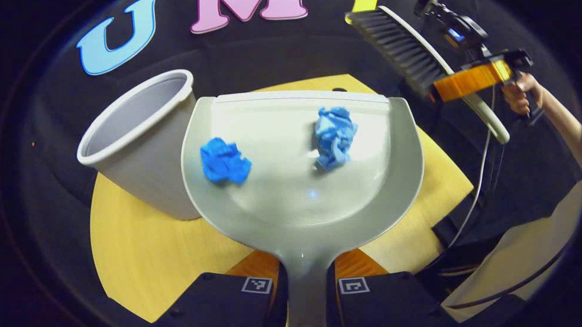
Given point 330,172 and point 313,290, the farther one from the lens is point 330,172.
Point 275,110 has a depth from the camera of 152 mm.
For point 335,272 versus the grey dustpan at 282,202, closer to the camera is point 335,272.
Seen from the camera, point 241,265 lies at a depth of 95 mm.
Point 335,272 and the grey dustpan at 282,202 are 76 mm apart.
